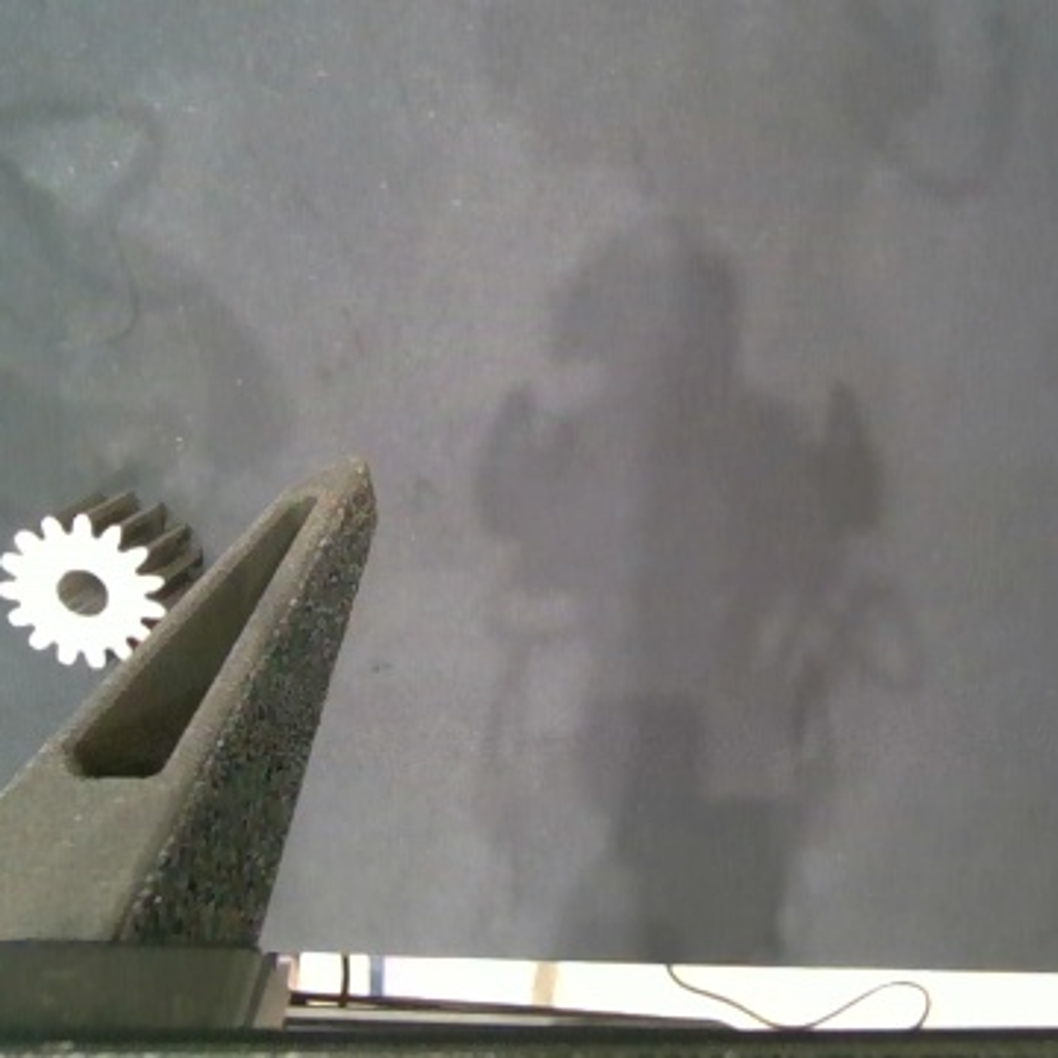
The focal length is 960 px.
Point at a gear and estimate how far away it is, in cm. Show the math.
Position in the image: (104, 571)
Edge pixels: (30, 645), (147, 509)
Size in the image = √((147 − 30)² + (645 − 509)²) = 179 px
Physical size ≈ 5.5 cm
Distance from the camera = focal length × physical size ÷ size in the image = 960 × 5.5 ÷ 179 = 29.5 cm
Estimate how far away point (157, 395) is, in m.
0.31
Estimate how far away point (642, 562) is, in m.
0.33
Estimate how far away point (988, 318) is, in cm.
30.8
